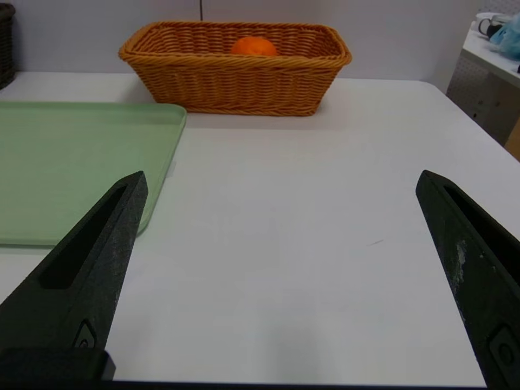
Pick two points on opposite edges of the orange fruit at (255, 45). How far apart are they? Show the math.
Real size ~ 5.7 cm
Edge pixels: (233, 45), (275, 46)
Apparent size = sqrt((275 - 233)**2 + (46 - 45)**2) = 42 px
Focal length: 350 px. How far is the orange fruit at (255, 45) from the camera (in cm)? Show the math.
Depth = focal length * real size / apparent size = 350 * 5.7 / 42 = 47.5 cm
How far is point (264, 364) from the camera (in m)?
0.213
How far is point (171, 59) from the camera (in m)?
0.415
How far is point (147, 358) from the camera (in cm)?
21.4
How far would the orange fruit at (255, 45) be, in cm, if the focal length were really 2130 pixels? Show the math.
Depth = focal length * real size / apparent size = 2130 * 5.7 / 42 = 289.1 cm
